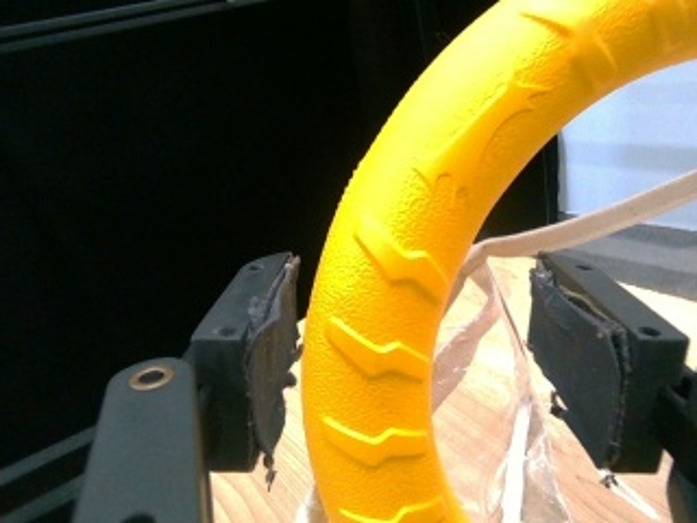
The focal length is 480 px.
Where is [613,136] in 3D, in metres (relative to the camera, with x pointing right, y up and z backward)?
(0.859, 0.407, -1.484)

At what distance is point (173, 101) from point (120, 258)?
0.382 metres

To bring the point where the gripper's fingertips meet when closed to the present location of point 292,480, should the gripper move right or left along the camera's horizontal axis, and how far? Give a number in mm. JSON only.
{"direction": "left", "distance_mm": 54}

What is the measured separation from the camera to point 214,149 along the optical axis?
3.849ft

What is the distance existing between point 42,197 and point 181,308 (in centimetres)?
39.8

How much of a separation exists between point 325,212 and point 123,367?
66.8 centimetres

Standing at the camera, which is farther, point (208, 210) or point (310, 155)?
point (310, 155)

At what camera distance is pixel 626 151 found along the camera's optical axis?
1.472 metres

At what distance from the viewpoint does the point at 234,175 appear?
1.218 metres

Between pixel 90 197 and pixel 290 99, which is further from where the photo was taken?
pixel 290 99

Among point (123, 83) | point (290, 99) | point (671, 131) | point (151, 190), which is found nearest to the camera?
point (123, 83)

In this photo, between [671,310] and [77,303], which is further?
[77,303]

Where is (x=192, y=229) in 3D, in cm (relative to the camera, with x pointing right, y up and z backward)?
(-38.6, 7.9, -120.2)

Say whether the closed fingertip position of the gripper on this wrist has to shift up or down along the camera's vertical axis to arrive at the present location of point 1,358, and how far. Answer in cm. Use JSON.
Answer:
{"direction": "down", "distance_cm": 20.1}

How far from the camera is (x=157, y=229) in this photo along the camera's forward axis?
3.801ft

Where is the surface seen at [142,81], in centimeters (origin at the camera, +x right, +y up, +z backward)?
(-44.5, 39.0, -104.7)

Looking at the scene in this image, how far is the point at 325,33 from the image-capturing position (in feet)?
4.105

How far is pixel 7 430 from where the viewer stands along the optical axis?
1.089 metres

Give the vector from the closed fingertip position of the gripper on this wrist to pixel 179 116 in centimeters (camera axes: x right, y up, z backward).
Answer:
(-40.2, 34.0, -99.8)

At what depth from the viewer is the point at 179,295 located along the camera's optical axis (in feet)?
4.027

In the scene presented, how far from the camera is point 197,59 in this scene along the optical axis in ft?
3.577

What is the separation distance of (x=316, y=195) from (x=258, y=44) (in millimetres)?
418

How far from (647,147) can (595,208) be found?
11.02 inches

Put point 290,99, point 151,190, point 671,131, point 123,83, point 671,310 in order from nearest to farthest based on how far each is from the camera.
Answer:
point 671,310 < point 123,83 < point 151,190 < point 290,99 < point 671,131

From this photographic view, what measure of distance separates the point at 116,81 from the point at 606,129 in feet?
4.630

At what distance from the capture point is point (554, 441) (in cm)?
29.9

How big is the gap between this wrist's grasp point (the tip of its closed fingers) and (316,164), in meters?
1.268
